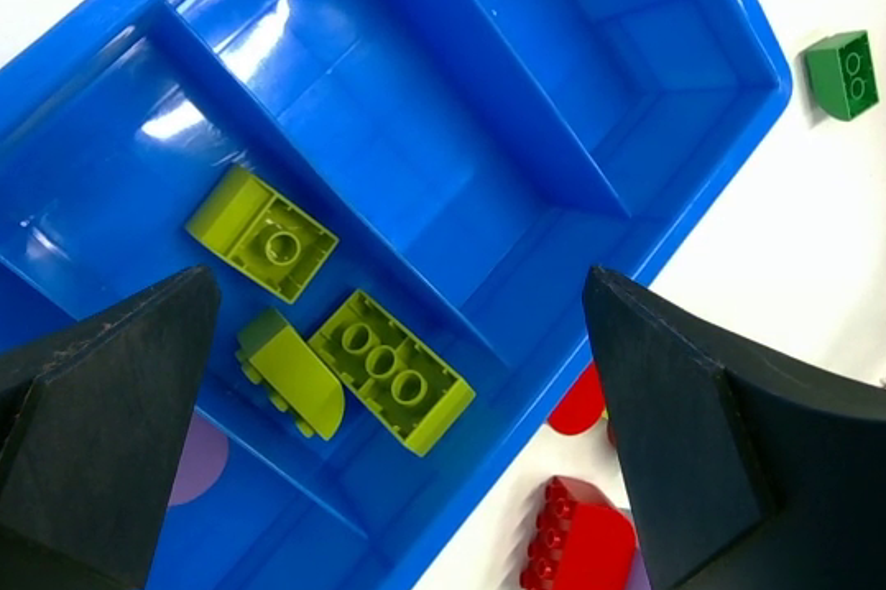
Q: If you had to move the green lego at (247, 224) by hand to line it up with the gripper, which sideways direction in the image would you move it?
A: Right.
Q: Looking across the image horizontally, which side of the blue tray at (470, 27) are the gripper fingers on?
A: Left.
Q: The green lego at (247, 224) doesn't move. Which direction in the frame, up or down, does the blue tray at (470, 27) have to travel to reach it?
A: Down.
